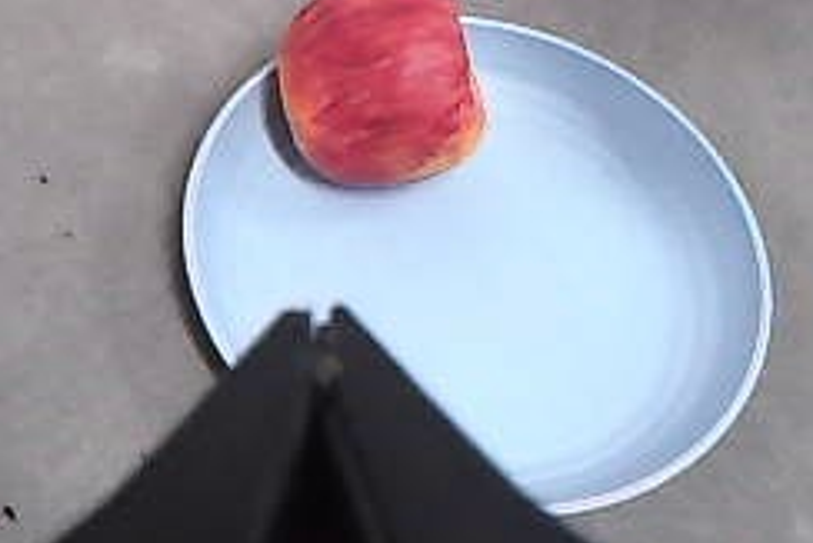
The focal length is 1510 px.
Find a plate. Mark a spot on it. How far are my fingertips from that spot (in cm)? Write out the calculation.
Where the fingertips would meet: pixel (326, 415), depth ≈ 12.3 cm
Plate: pixel (558, 284), depth ≈ 51.8 cm
Forward = object depth − fingertip depth = 51.8 − 12.3 = 39.5 cm
Right of the fingertips ≈ 8.2 cm
Down from the fingertips ≈ 5.0 cm
Straight-line distance = √(forward² + right² + down²) = √(39.5² + 8.2² + 5.0²) = 40.7 cm
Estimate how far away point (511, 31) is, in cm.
57.5
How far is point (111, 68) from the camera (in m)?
0.565
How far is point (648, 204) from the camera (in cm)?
54.2
